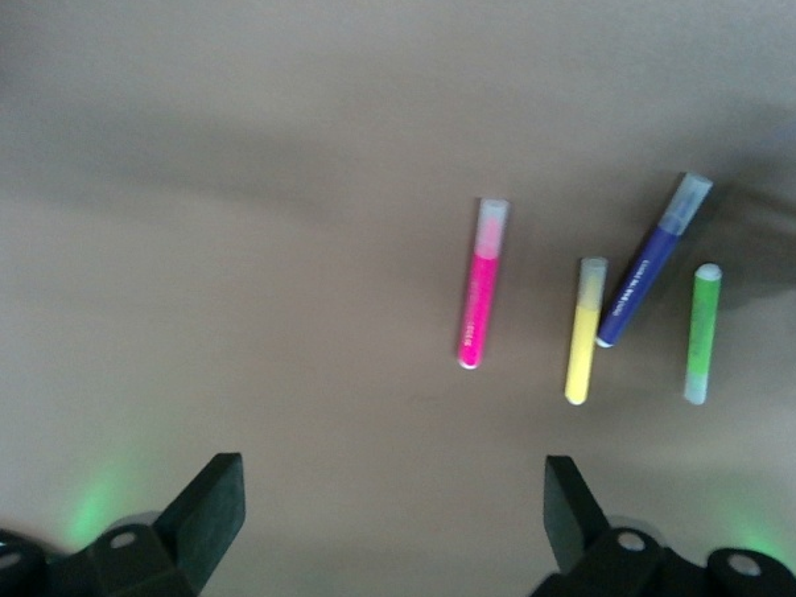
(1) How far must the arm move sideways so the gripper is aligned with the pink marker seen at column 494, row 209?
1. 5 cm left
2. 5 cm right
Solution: 2
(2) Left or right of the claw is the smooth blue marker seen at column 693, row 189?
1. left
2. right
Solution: 2
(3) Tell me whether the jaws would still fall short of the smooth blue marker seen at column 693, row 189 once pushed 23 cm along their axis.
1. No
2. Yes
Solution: 1
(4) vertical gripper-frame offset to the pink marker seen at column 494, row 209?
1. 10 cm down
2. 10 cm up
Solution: 2
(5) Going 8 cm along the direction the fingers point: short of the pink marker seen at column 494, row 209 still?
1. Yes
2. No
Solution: 1
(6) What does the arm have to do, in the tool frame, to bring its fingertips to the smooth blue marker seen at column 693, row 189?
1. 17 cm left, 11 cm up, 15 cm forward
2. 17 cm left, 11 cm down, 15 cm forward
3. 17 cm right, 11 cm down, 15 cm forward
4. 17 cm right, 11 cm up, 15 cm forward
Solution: 4
